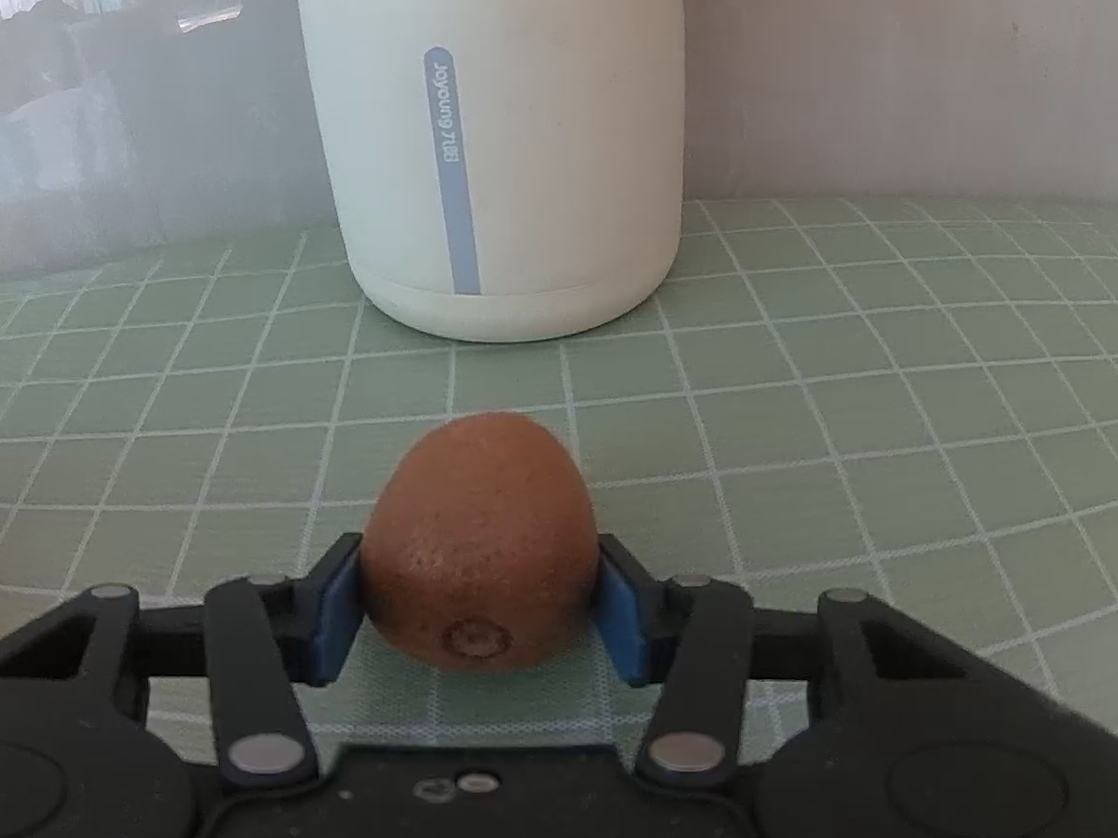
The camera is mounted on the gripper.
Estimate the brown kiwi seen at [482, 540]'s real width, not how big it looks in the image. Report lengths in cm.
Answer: Around 4.0 centimetres
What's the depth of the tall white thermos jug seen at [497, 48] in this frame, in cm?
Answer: Around 17.5 centimetres
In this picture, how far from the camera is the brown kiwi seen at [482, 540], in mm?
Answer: Around 110 millimetres
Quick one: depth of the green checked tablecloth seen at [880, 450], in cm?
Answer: Around 18.1 centimetres
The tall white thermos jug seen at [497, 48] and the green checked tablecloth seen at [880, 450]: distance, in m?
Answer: Around 0.154 metres
